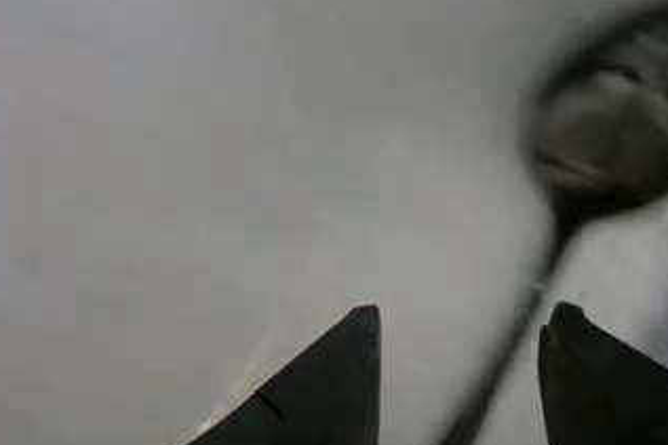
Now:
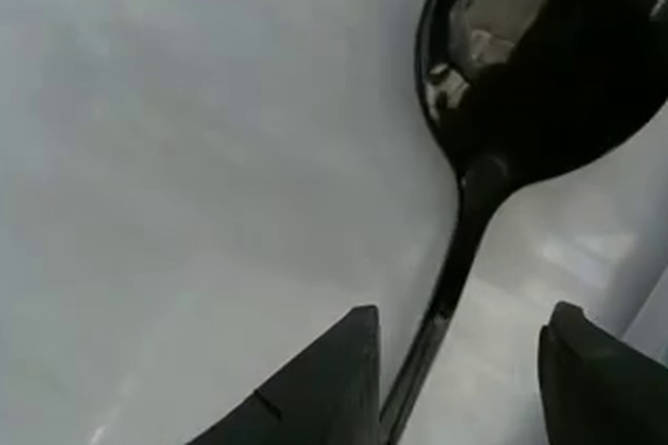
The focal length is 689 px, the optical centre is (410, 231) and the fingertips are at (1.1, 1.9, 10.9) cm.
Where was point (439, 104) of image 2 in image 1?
[539, 157]
